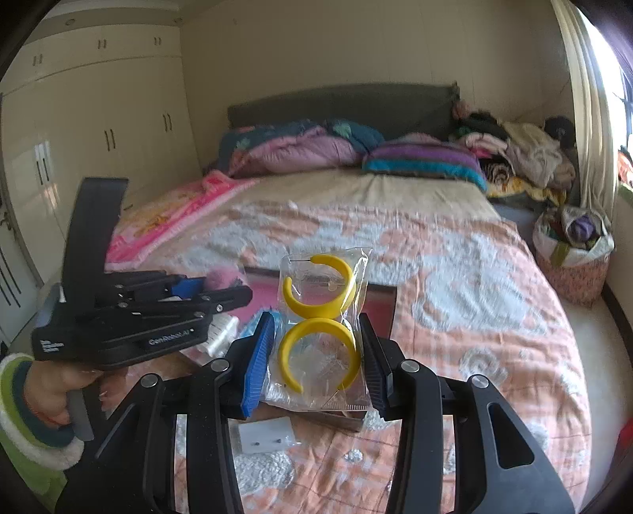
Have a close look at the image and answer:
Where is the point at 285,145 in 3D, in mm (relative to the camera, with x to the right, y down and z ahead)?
(-165, -651, 1280)

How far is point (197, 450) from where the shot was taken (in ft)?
0.13

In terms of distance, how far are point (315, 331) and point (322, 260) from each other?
0.04 meters

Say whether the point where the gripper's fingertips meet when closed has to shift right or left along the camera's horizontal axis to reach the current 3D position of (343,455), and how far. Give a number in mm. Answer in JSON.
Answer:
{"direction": "right", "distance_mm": 30}

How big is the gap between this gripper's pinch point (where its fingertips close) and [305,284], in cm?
2.4

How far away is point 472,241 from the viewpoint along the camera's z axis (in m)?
0.52

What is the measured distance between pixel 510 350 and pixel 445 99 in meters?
1.98

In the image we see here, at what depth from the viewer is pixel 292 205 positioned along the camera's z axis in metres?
0.80

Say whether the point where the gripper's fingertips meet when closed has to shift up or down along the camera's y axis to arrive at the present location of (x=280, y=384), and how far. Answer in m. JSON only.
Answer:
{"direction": "down", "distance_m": 0.025}

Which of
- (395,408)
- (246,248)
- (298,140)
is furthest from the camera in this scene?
(298,140)

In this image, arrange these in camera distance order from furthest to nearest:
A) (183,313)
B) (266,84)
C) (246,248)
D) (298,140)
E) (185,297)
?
(266,84) > (298,140) > (246,248) > (185,297) > (183,313)

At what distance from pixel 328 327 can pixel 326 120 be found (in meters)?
1.52

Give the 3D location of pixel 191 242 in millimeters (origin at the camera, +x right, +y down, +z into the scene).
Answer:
(-388, -51, 696)

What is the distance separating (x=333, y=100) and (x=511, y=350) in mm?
2133

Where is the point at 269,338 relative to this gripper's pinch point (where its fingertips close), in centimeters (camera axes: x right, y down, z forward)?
(-2.2, 0.0, -2.3)

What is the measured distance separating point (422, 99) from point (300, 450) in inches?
85.12

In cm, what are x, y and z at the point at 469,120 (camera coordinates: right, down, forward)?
(109.0, -97.8, 124.9)

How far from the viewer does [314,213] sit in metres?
0.73

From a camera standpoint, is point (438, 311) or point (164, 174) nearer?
point (438, 311)

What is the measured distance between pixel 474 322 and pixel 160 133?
301.6cm

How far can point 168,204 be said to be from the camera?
1.16 m

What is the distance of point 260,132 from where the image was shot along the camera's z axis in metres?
1.33

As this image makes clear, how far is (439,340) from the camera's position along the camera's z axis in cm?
30.3

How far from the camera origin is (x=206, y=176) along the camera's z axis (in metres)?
1.34

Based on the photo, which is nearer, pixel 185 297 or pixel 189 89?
pixel 185 297

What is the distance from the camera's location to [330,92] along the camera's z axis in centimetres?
176.7

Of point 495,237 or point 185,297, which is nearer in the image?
point 185,297
